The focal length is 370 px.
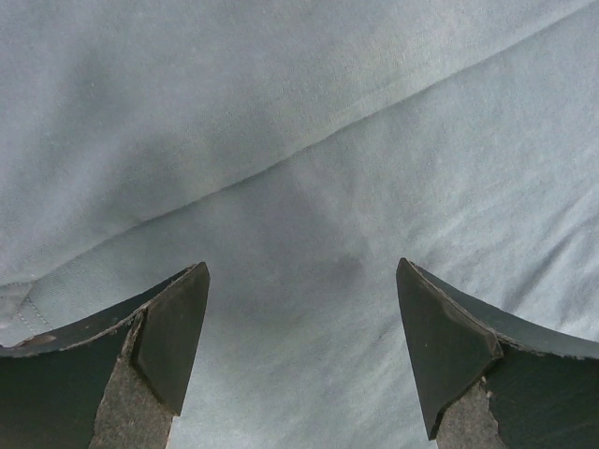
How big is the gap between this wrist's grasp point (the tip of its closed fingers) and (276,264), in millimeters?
23

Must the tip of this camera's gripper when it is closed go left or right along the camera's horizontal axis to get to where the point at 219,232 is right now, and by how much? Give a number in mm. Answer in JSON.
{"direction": "left", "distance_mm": 36}

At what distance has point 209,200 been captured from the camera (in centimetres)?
16.0

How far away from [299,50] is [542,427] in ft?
0.475

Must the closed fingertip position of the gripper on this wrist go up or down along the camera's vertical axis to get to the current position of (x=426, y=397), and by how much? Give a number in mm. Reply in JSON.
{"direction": "down", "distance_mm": 35}

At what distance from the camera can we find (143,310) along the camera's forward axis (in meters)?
0.095

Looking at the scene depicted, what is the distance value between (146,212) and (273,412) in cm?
11.8

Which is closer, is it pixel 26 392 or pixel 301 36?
pixel 26 392

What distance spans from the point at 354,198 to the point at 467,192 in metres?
0.054

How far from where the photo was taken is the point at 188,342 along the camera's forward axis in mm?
123

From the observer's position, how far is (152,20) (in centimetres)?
14.2

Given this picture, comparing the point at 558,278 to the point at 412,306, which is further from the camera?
the point at 558,278

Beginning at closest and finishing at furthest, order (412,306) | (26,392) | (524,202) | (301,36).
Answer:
(26,392) → (412,306) → (301,36) → (524,202)

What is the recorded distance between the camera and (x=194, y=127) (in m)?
0.152

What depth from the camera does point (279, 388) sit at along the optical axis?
0.605 ft

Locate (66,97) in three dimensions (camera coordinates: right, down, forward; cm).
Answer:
(-9.5, -5.1, 14.5)

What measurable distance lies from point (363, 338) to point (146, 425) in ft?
0.377

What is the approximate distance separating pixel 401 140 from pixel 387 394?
0.130 meters

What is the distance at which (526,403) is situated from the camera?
6.3cm

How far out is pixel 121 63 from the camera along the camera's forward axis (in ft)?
0.472

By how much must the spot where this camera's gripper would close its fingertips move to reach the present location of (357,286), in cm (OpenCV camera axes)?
(2.7, 1.1, 2.7)

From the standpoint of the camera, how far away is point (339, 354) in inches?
7.24

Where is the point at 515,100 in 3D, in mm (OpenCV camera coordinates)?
(95, -57, 164)

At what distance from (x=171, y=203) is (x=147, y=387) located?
8.5 centimetres

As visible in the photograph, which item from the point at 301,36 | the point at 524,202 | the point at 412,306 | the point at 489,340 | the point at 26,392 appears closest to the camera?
the point at 26,392

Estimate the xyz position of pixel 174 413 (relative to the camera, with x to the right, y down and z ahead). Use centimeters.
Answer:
(-4.0, 5.8, 11.2)

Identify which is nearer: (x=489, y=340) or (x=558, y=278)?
(x=489, y=340)
